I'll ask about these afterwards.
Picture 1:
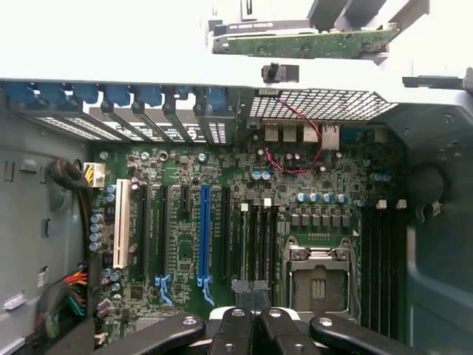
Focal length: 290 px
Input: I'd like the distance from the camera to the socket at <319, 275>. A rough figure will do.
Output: 29cm
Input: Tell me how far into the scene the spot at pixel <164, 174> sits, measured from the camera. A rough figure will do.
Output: 30cm
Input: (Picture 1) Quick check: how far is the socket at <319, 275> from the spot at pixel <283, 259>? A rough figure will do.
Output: 4cm
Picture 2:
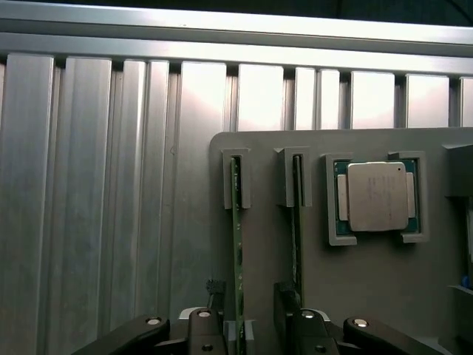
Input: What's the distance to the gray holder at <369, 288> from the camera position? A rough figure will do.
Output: 19cm
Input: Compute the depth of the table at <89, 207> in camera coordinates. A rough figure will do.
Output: 20cm
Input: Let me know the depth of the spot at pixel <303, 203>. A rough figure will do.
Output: 17cm
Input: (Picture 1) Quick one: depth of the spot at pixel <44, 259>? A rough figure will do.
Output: 23cm
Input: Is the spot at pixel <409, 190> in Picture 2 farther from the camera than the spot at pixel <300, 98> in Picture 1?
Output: no
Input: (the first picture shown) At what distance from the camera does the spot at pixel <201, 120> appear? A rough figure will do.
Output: 20cm
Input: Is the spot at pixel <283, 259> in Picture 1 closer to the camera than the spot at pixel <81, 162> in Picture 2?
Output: no
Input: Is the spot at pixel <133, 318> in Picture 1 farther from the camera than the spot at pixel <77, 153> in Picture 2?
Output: yes
